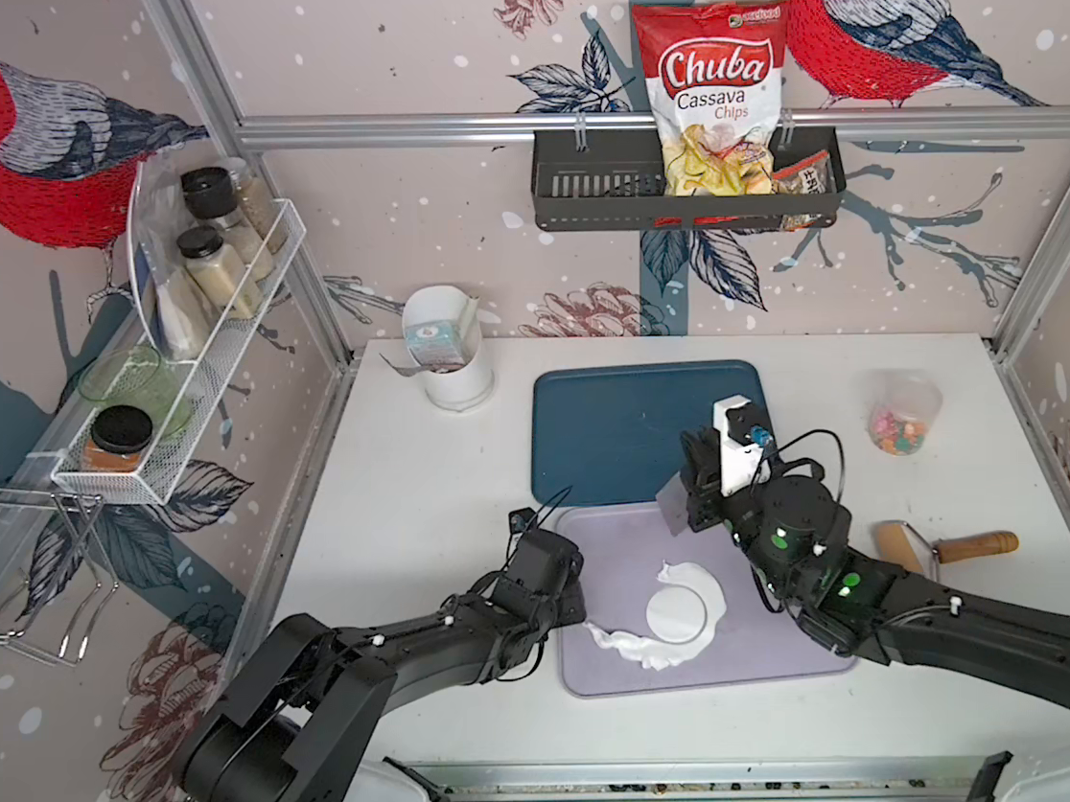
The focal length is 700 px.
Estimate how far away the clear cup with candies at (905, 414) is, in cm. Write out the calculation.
Physical size ≈ 12.9 cm
Edge pixels: (905, 374), (905, 455)
Size in pixels = 455 - 374 = 81 px
Distance from the camera = focal length · physical size / size in pixels = 700 · 12.9 / 81 = 111.5 cm
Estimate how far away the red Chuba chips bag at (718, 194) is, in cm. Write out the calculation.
Physical size ≈ 13.4 cm
Edge pixels: (665, 195), (771, 193)
Size in pixels = √((771 - 665)² + (195 - 193)²) = 106 px
Distance from the camera = focal length · physical size / size in pixels = 700 · 13.4 / 106 = 88.5 cm
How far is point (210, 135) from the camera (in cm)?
92.0
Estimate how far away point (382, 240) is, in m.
1.108
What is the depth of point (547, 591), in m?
0.739
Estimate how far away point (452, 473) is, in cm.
106.4
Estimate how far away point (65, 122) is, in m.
0.706
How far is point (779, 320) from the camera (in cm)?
124.7
